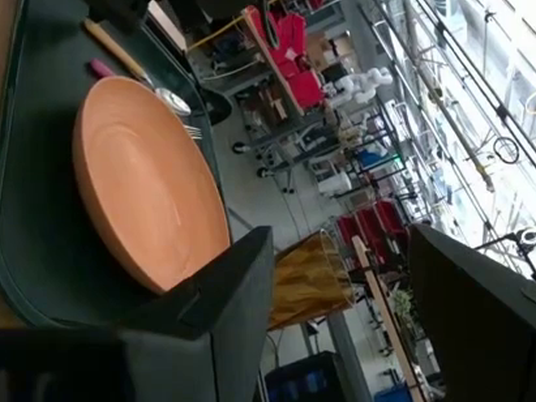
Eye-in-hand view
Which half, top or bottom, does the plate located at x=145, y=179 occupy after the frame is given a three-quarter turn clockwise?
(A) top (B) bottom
B
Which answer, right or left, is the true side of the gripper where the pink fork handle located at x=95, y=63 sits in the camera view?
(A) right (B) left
B
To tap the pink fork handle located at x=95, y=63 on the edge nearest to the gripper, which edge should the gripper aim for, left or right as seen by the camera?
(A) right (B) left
A
